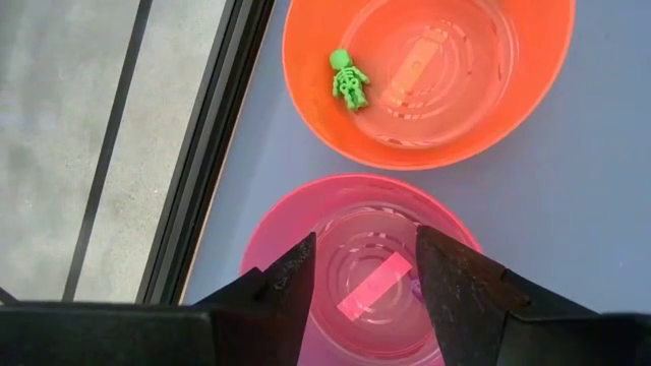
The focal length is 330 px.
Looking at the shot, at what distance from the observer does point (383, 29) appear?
183 millimetres

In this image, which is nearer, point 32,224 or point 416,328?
point 416,328

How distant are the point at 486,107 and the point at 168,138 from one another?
4.466 ft

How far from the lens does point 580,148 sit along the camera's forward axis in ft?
0.499

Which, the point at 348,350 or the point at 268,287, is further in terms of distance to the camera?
the point at 348,350

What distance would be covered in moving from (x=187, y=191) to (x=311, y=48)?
120mm

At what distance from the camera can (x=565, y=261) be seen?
0.502 ft

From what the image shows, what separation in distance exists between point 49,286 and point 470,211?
2.003m

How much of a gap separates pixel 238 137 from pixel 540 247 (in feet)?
0.600

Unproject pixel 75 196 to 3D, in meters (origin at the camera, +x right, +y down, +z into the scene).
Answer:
(-1.157, 0.047, 1.492)

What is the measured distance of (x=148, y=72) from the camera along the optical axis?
1.361 m

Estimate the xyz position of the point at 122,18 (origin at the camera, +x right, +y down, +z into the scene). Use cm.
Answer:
(-90.2, -73.5, 142.6)

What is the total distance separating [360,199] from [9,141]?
88.43 inches

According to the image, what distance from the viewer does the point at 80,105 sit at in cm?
149.7

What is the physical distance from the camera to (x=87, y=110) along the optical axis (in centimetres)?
147.9

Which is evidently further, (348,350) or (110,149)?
(110,149)

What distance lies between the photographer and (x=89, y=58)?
4.883ft

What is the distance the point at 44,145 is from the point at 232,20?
6.259ft

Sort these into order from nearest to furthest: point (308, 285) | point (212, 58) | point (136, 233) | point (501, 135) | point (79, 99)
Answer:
point (308, 285), point (501, 135), point (212, 58), point (136, 233), point (79, 99)

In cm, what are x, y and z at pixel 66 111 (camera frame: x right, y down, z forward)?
(-123.2, -35.4, 153.1)

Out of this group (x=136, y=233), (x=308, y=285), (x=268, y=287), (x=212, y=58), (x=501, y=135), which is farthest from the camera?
(x=136, y=233)

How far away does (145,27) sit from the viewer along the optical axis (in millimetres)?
1375

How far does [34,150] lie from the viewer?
1.603m
